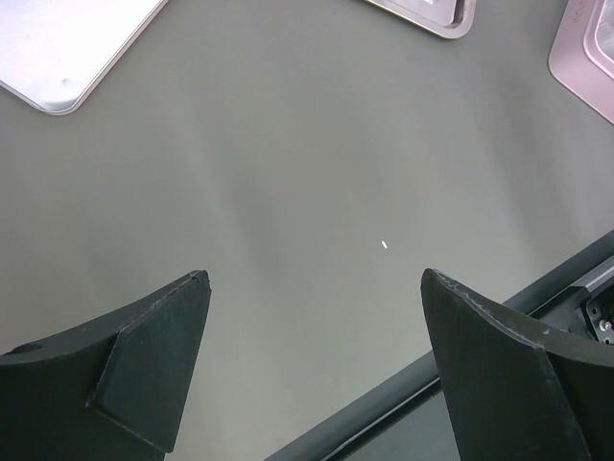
camera to pixel [205, 157] distance pls
A. 32 cm
B. 20 cm
C. 12 cm
A

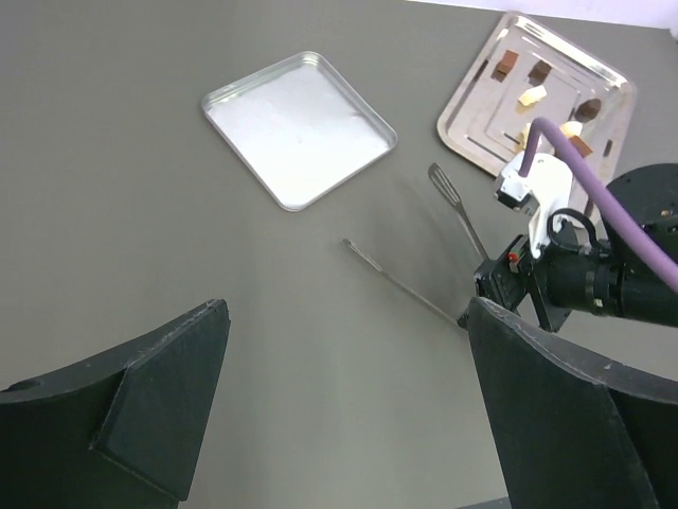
camera to pixel [148, 231] distance pls
A. 43 cm
B. 21 cm
A

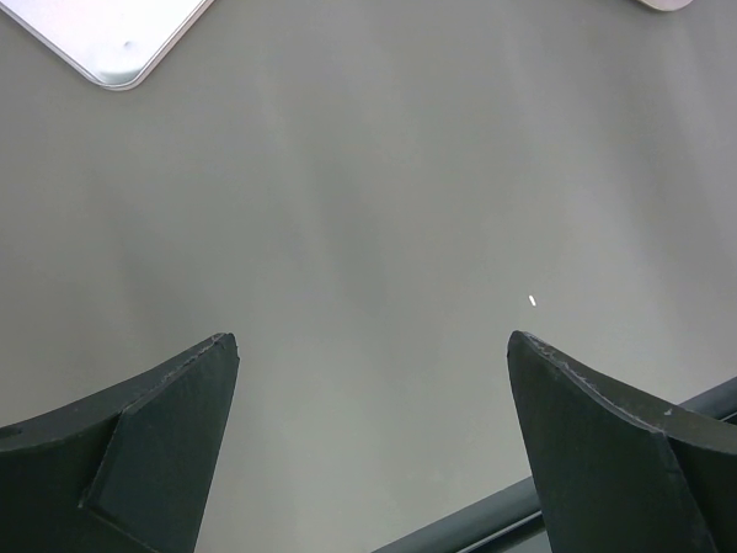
camera to pixel [448, 11] distance pls
A. 33 cm
B. 64 cm
A

